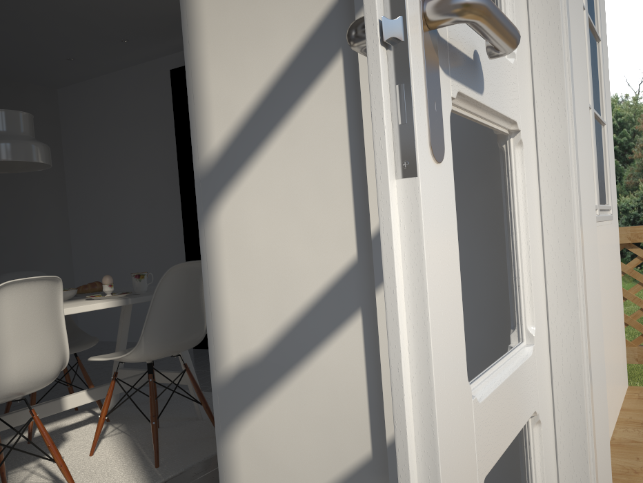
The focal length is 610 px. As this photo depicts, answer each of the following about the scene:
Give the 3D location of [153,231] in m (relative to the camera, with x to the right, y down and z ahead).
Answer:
(-1.55, -0.09, 5.64)

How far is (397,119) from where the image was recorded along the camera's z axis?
23.1 inches

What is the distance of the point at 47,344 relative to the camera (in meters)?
1.98

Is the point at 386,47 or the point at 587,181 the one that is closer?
the point at 386,47

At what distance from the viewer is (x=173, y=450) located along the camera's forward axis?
2550mm

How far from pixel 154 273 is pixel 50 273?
1.19 m

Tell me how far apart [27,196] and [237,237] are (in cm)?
510

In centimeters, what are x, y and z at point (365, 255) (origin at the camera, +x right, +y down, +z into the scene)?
(10, 3, 134)

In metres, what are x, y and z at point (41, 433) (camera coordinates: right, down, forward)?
(-0.95, 0.65, 2.05)

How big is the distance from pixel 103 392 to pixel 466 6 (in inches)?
108

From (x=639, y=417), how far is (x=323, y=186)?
272 centimetres

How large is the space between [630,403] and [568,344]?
2926 mm

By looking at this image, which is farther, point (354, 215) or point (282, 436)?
point (282, 436)

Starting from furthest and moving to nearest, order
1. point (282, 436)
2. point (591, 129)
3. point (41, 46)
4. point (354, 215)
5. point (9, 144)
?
point (41, 46)
point (591, 129)
point (9, 144)
point (282, 436)
point (354, 215)

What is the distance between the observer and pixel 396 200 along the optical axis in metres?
0.59

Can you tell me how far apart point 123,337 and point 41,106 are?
3.77 m

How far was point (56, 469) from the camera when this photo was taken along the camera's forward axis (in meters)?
2.43

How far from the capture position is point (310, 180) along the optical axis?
55.2 inches

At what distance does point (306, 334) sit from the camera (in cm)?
142

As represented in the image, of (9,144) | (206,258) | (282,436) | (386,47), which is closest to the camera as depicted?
(386,47)

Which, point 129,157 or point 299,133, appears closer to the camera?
point 299,133

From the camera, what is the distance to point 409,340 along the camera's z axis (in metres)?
0.59

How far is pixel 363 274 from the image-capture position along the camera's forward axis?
1342mm
